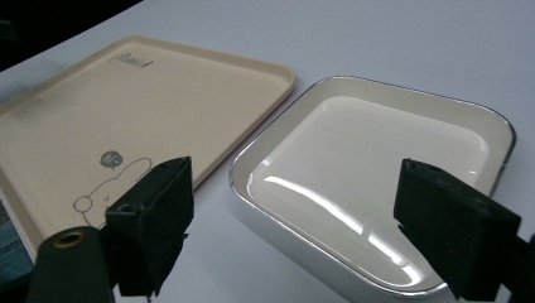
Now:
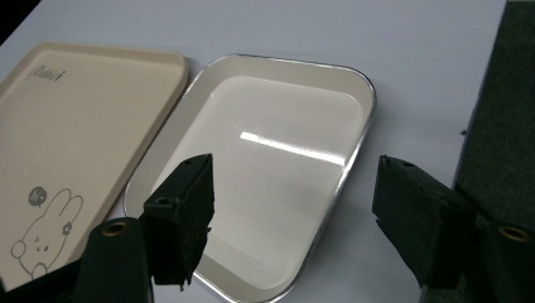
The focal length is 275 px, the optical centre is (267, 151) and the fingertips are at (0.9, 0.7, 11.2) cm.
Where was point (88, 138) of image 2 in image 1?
[176, 119]
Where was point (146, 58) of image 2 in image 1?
[248, 66]
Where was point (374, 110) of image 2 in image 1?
[509, 155]
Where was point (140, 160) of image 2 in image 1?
[237, 147]
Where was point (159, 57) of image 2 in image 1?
[263, 67]
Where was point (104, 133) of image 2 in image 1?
[194, 118]
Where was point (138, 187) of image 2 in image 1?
[242, 167]
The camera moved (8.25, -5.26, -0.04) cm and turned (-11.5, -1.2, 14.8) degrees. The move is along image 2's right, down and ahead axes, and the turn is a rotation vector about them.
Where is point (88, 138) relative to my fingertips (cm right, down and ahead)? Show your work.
Match in image 1: (176, 119)
Lens distortion: small
With the camera's turn undone = (176, 119) rotated by (11.5, 1.2, -14.8) degrees = (167, 87)
Shift in x = 167 - 88 = 79 px
Pixels from centre = 167 - 267 = -100 px
Depth = (focal length · move right - pixels from centre · move ahead) / shift = (275 · 8.25 - (-100) · (-0.04)) / 79 = (2268.75 - 4) / 79 = 2264.75 / 79 = 28.7 cm
Right of the camera = (x - centre x) · depth / focal length = (88 - 267) · 28.7 / 275 = -18.7 cm
Down from the camera = (y - centre y) · depth / focal length = (138 - 151) · 28.7 / 275 = -1.4 cm
From the fingertips = (right, down, depth) - fingertips = (-18.7, -1.4, 28.7) - (0.9, 0.7, 11.2) = (-19.6, -2.1, 17.5) cm
Between the fingers? no
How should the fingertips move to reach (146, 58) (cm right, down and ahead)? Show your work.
Match in image 1: (248, 66)
Lens distortion: small
With the camera's turn undone = (248, 66) rotated by (11.5, 1.2, -14.8) degrees = (222, 9)
Shift in x = 222 - 146 = 76 px
Pixels from centre = 222 - 267 = -45 px
Depth = (focal length · move right - pixels from centre · move ahead) / shift = (275 · 8.25 - (-45) · (-0.04)) / 76 = (2268.75 - 1.8) / 76 = 2266.95 / 76 = 29.8 cm
Right of the camera = (x - centre x) · depth / focal length = (146 - 267) · 29.8 / 275 = -13.1 cm
Down from the camera = (y - centre y) · depth / focal length = (58 - 151) · 29.8 / 275 = -10.1 cm
From the fingertips = (right, down, depth) - fingertips = (-13.1, -10.1, 29.8) - (0.9, 0.7, 11.2) = (-14.0, -10.8, 18.6) cm
Between the fingers? no
